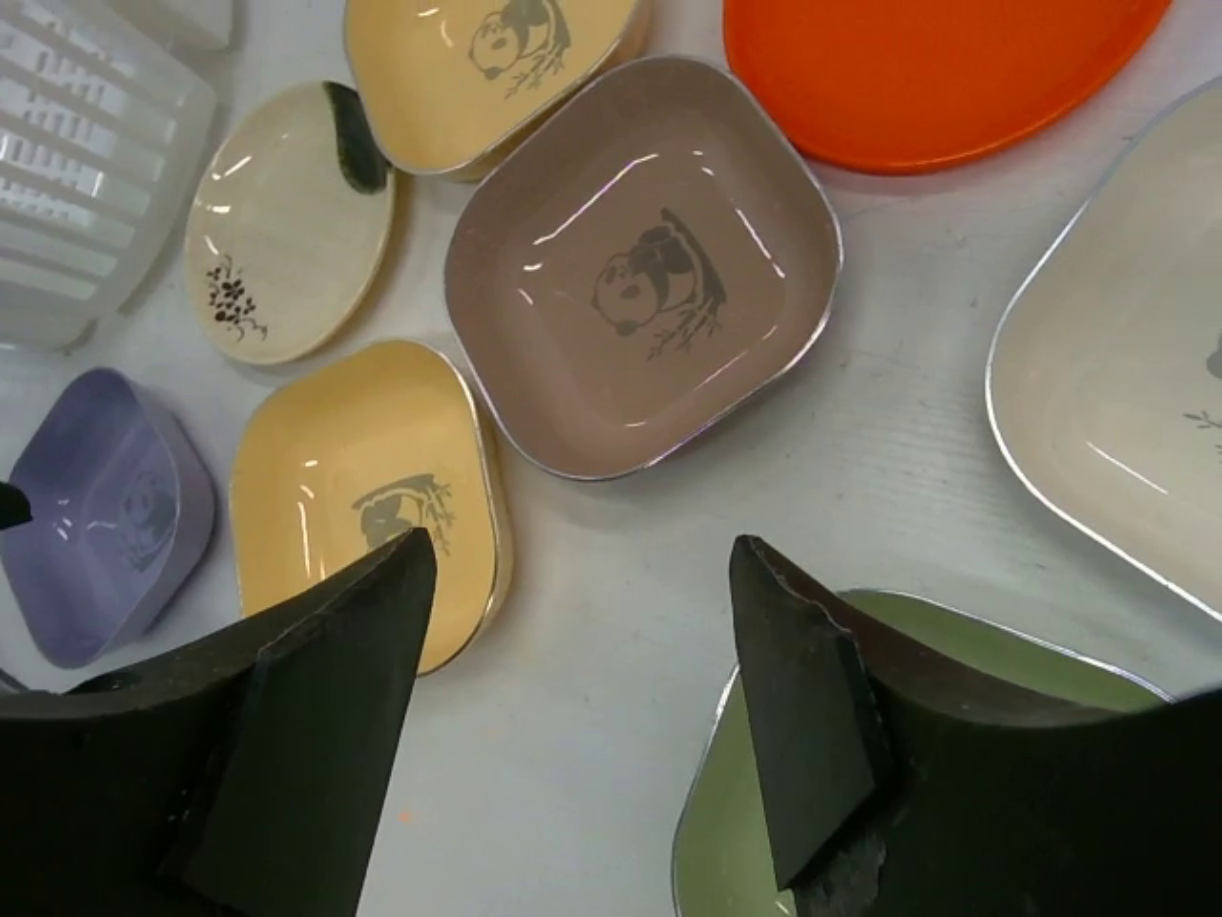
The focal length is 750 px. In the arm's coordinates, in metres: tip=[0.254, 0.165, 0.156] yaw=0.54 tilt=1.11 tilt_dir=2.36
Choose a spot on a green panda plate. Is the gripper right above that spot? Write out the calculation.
Green panda plate: at (722, 858)
Where the gripper would land: (763, 574)
Error right in the picture ≈ -0.013 m
Error up in the picture ≈ -0.097 m
Picture right, in the arm's axes = (cos(yaw), sin(yaw)) = (cos(0.54), sin(0.54)) = (0.858, 0.514)
Picture up, in the arm's axes = (-sin(yaw), cos(yaw)) = (-0.514, 0.858)
Move = error right × picture right + error up × picture up = -0.013 × (0.858, 0.514) + (-0.097) × (-0.514, 0.858) = (0.039, -0.090) m
Target = tip + move = (0.254, 0.165) + (0.039, -0.090) = (0.293, 0.075) m
Length of the move = √(0.039² + (-0.090)²) = 0.098 m
Lined up (within 0.02 m)? 0.098 ≥ 0.02, so no
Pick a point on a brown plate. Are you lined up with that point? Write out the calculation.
Brown plate: at (642, 268)
Where the gripper would land: (763, 574)
Error right in the picture ≈ -0.047 m
Error up in the picture ≈ 0.126 m
Picture right, in the arm's axes = (cos(yaw), sin(yaw)) = (cos(0.54), sin(0.54)) = (0.858, 0.514)
Picture up, in the arm's axes = (-sin(yaw), cos(yaw)) = (-0.514, 0.858)
Move = error right × picture right + error up × picture up = -0.047 × (0.858, 0.514) + 0.126 × (-0.514, 0.858) = (-0.105, 0.084) m
Target = tip + move = (0.254, 0.165) + (-0.105, 0.084) = (0.149, 0.249) m
Length of the move = √((-0.105)² + 0.084²) = 0.134 m
Lined up (within 0.02 m)? 0.134 ≥ 0.02, so no
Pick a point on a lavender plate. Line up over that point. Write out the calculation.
Lavender plate: at (117, 486)
Where the gripper would land: (763, 574)
Error right in the picture ≈ -0.390 m
Error up in the picture ≈ 0.053 m
Picture right, in the arm's axes = (cos(yaw), sin(yaw)) = (cos(0.54), sin(0.54)) = (0.858, 0.514)
Picture up, in the arm's axes = (-sin(yaw), cos(yaw)) = (-0.514, 0.858)
Move = error right × picture right + error up × picture up = -0.390 × (0.858, 0.514) + 0.053 × (-0.514, 0.858) = (-0.362, -0.155) m
Target = tip + move = (0.254, 0.165) + (-0.362, -0.155) = (-0.108, 0.010) m
Length of the move = √((-0.362)² + (-0.155)²) = 0.394 m
Lined up to begin with (within 0.02 m)? 0.394 ≥ 0.02, so no
